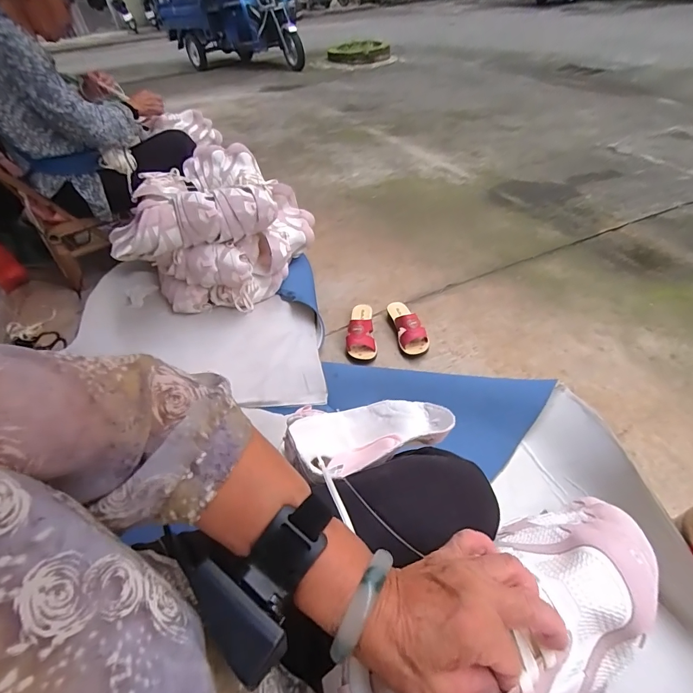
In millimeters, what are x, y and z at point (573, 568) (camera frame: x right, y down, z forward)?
(169, 164, 289)

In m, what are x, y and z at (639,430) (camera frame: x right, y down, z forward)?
(0.696, 0.197, 0.903)

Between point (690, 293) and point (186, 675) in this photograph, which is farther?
point (690, 293)

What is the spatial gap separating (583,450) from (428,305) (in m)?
0.624

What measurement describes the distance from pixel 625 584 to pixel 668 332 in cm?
115.9

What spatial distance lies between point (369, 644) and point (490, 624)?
2.76 inches

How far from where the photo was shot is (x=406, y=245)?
146.4 cm

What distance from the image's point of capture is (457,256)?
1.415m

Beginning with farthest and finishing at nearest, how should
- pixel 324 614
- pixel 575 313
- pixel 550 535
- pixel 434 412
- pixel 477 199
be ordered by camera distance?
pixel 477 199 → pixel 575 313 → pixel 434 412 → pixel 550 535 → pixel 324 614

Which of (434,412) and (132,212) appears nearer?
(434,412)

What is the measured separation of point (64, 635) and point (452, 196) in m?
1.932

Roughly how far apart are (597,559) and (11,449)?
375 millimetres

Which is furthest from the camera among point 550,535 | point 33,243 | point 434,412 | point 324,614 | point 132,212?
point 33,243

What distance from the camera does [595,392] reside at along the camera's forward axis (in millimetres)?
973

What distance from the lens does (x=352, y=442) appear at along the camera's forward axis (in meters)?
0.559

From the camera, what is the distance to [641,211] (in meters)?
1.679

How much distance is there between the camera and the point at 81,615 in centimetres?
18.3

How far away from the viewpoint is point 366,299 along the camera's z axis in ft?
4.288

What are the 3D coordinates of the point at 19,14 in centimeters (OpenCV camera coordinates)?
(-90.8, -92.7, 108.2)

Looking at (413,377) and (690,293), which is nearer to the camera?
(413,377)

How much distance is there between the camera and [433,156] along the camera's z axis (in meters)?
2.182

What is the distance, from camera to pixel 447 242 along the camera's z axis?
4.820 ft

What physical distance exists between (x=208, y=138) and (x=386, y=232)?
29.56 inches
